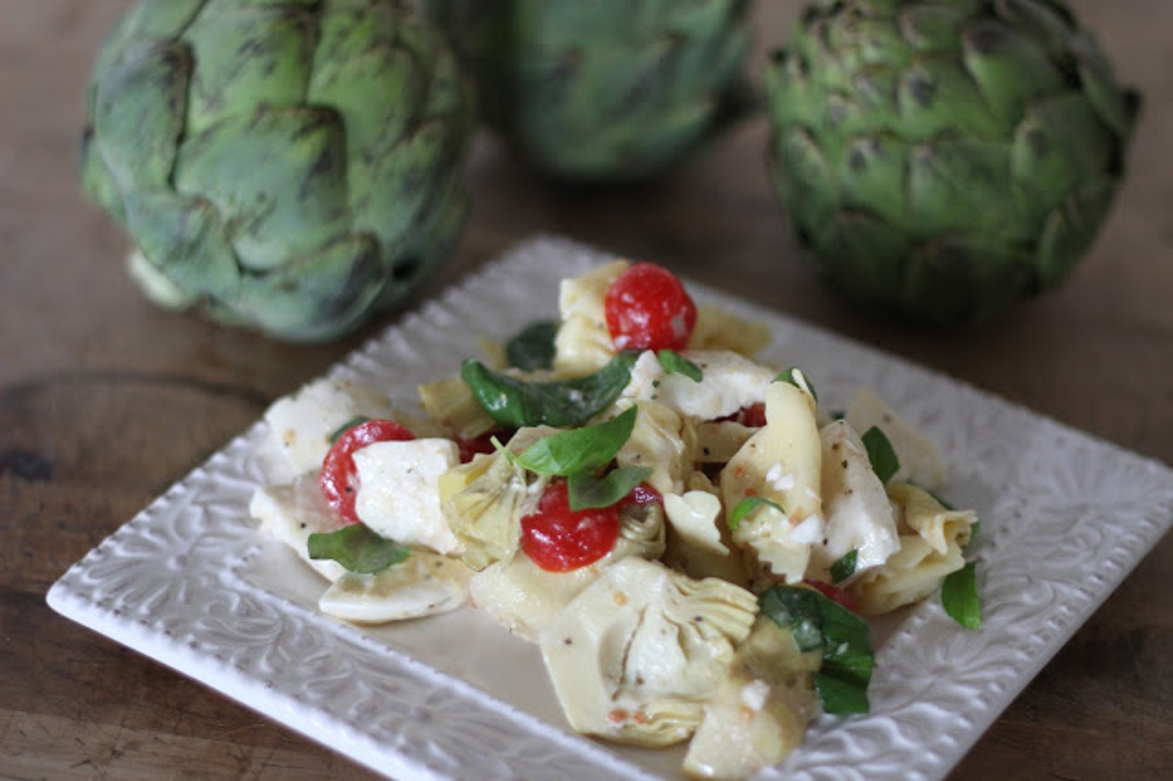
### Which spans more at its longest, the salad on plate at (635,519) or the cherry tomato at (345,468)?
salad on plate

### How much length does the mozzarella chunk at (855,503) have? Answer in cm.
3.4

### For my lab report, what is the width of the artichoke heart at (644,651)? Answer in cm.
3.9

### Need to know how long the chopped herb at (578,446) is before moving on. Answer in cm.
2.8

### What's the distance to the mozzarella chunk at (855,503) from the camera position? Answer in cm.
50.0

